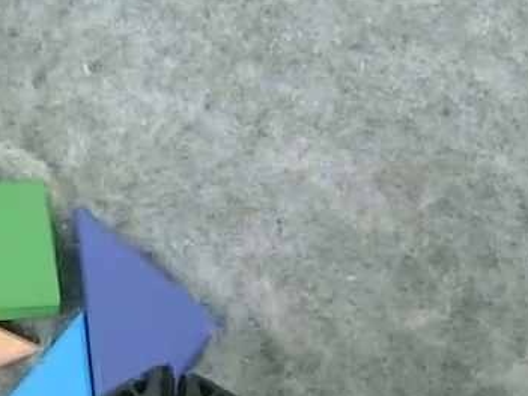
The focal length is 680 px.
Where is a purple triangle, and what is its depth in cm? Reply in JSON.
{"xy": [146, 322], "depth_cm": 17.2}
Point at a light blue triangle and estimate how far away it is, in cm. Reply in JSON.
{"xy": [53, 393], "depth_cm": 16.4}
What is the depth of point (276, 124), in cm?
20.2
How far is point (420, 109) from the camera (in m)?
0.213
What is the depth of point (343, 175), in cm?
20.1
